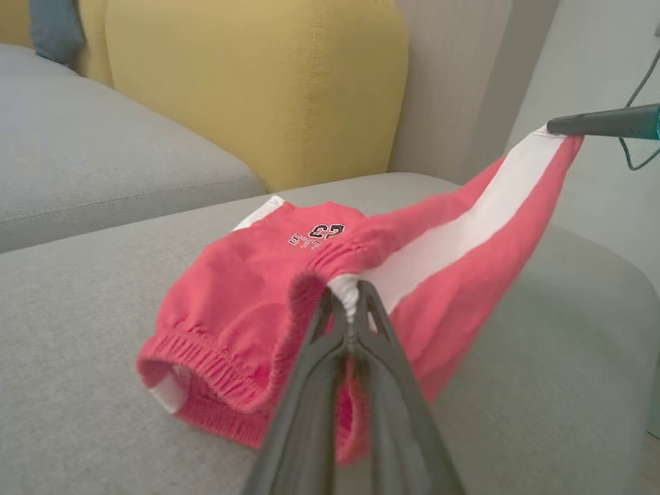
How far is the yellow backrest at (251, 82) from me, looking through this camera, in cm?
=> 68.2 centimeters
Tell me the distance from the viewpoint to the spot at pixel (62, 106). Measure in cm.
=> 77.1 centimeters
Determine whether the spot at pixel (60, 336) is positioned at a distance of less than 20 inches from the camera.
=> yep
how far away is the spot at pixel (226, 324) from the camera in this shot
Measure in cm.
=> 18.6 centimeters
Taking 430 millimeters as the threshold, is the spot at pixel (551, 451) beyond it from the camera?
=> nope
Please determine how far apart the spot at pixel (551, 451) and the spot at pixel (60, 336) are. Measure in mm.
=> 333 millimeters
